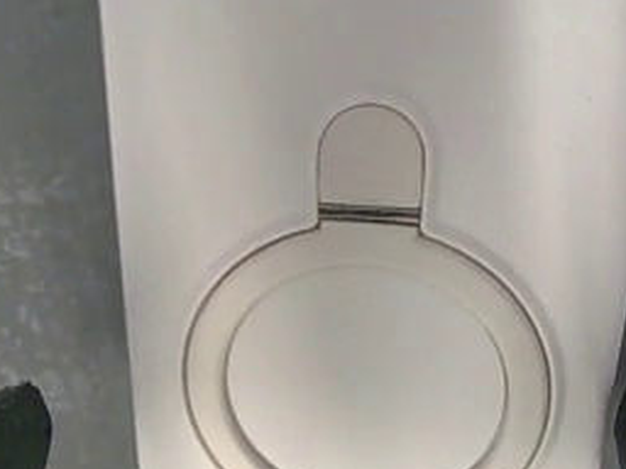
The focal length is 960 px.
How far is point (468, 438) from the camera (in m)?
0.15
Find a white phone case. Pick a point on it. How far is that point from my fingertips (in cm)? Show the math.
Where the fingertips would meet: at (332, 407), depth ~ 14.9 cm
White phone case: at (387, 72), depth ~ 13.0 cm
Ahead = object depth - fingertip depth = 13.0 - 14.9 = -1.9 cm
Right of the fingertips ~ 0.8 cm
Down from the fingertips ~ -4.8 cm
Total distance = sqrt(ahead**2 + right**2 + down**2) = sqrt((-1.9)**2 + 0.8**2 + (-4.8)**2) = 5.2 cm
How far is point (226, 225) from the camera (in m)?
0.14
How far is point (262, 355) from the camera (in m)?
0.15
